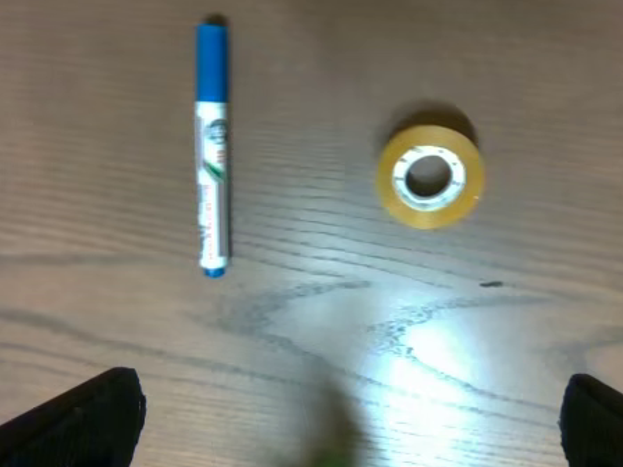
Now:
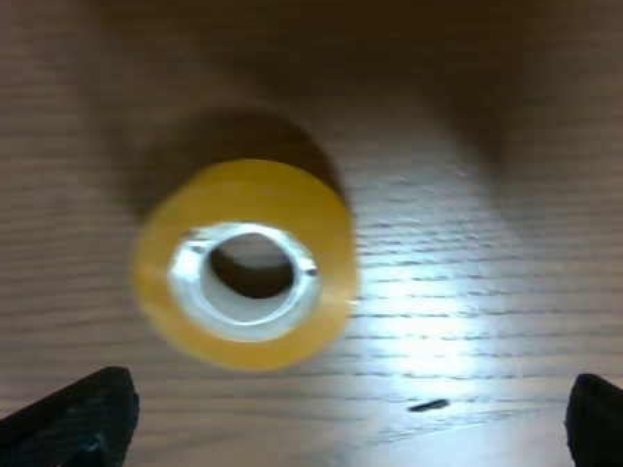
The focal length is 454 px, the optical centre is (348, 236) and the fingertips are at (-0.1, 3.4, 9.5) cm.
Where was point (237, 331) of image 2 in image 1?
[416, 205]
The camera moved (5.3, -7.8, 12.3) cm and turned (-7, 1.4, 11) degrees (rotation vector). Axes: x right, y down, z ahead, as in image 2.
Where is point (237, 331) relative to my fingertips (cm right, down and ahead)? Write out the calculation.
Match in image 1: (416, 205)
Lens distortion: small
With the camera's turn undone = (416, 205) rotated by (7, -1.4, -11) degrees = (393, 137)
Shift in y = 137 − 331 = -194 px
Pixels from centre = 137 − 236 = -99 px
Depth = (focal length × move down − pixels from centre × move ahead) / shift = (454 × (-7.8) − (-99) × 12.3) / (-194) = (-3541.2 − (-1217.7)) / (-194) = -2323.5 / (-194) = 12.0 cm
Right of the camera = (x − centre x) × depth / focal length = (237 − 348) × 12.0 / 454 = -2.9 cm
Down from the camera = (y − centre y) × depth / focal length = (331 − 236) × 12.0 / 454 = 2.5 cm
Offset = (right, down, depth) − fingertips = (-2.9, 2.5, 12.0) − (-0.1, 3.4, 9.5) = (-2.8, -0.9, 2.5) cm
Is that point where the fingertips would close? no
